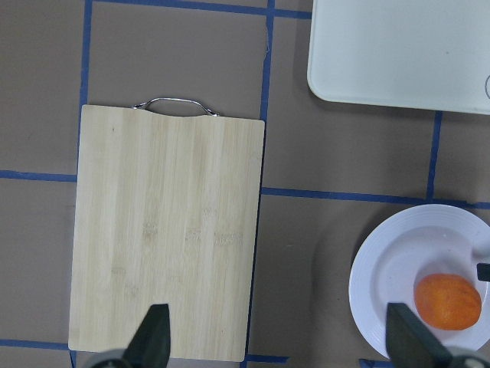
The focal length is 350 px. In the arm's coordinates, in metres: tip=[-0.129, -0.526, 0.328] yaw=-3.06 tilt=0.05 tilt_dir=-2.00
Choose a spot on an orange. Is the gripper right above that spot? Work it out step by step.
Orange: pixel (448, 302)
Spot straight below the gripper: (250, 213)
Gap right in the picture ~ 0.242 m
Gap up in the picture ~ -0.106 m
Picture right, in the arm's axes = (cos(yaw), sin(yaw)) = (cos(-3.06), sin(-3.06)) = (-0.997, -0.082)
Picture up, in the arm's axes = (-sin(yaw), cos(yaw)) = (0.082, -0.997)
Move = gap right * picture right + gap up * picture up = 0.242 * (-0.997, -0.082) + (-0.106) * (0.082, -0.997) = (-0.250, 0.086) m
New position = tip + move = (-0.129, -0.526) + (-0.250, 0.086) = (-0.379, -0.440) m
Distance to move = sqrt((-0.250)**2 + 0.086**2) = 0.264 m
Lined up (within 0.02 m)? 0.264 >= 0.02, so no
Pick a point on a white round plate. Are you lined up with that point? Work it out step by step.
White round plate: pixel (427, 239)
Spot straight below the gripper: (250, 213)
Gap right in the picture ~ 0.244 m
Gap up in the picture ~ -0.039 m
Picture right, in the arm's axes = (cos(yaw), sin(yaw)) = (cos(-3.06), sin(-3.06)) = (-0.997, -0.082)
Picture up, in the arm's axes = (-sin(yaw), cos(yaw)) = (0.082, -0.997)
Move = gap right * picture right + gap up * picture up = 0.244 * (-0.997, -0.082) + (-0.039) * (0.082, -0.997) = (-0.246, 0.019) m
New position = tip + move = (-0.129, -0.526) + (-0.246, 0.019) = (-0.375, -0.507) m
Distance to move = sqrt((-0.246)**2 + 0.019**2) = 0.247 m
Lined up (within 0.02 m)? 0.247 >= 0.02, so no
